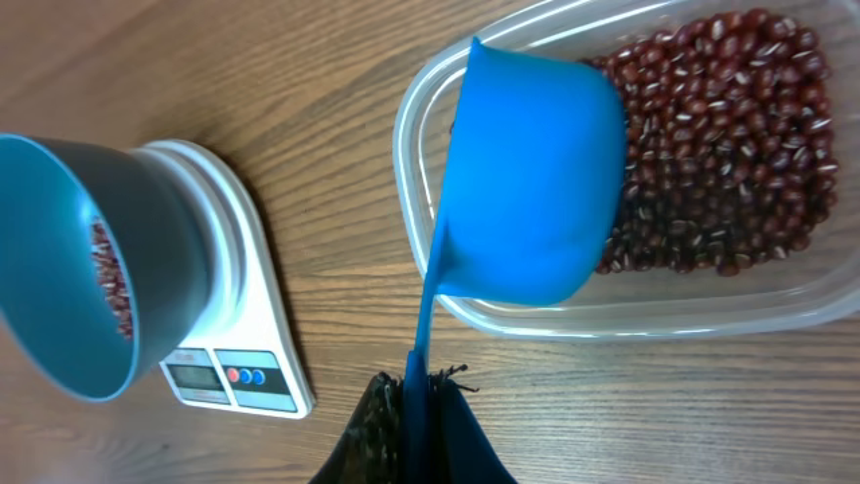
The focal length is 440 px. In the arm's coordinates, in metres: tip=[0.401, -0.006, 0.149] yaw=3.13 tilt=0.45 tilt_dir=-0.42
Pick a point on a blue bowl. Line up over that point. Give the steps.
Blue bowl: at (100, 367)
Spot straight below the gripper: (545, 239)
Error right in the picture ≈ -0.284 m
Error up in the picture ≈ -0.107 m
Picture right, in the arm's axes = (cos(yaw), sin(yaw)) = (cos(3.13), sin(3.13)) = (-1.000, 0.012)
Picture up, in the arm's axes = (-sin(yaw), cos(yaw)) = (-0.012, -1.000)
Move = error right × picture right + error up × picture up = -0.284 × (-1.000, 0.012) + (-0.107) × (-0.012, -1.000) = (0.285, 0.104) m
Goal = tip + move = (0.401, -0.006) + (0.285, 0.104) = (0.686, 0.098) m
Distance to move = √(0.285² + 0.104²) = 0.303 m
Lined up before moving (within 0.02 m)? 0.303 ≥ 0.02, so no
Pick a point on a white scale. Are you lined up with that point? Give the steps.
White scale: at (231, 369)
Spot straight below the gripper: (545, 239)
Error right in the picture ≈ -0.230 m
Error up in the picture ≈ -0.129 m
Picture right, in the arm's axes = (cos(yaw), sin(yaw)) = (cos(3.13), sin(3.13)) = (-1.000, 0.012)
Picture up, in the arm's axes = (-sin(yaw), cos(yaw)) = (-0.012, -1.000)
Move = error right × picture right + error up × picture up = -0.230 × (-1.000, 0.012) + (-0.129) × (-0.012, -1.000) = (0.232, 0.126) m
Goal = tip + move = (0.401, -0.006) + (0.232, 0.126) = (0.633, 0.120) m
Distance to move = √(0.232² + 0.126²) = 0.264 m
Lined up (within 0.02 m)? 0.264 ≥ 0.02, so no
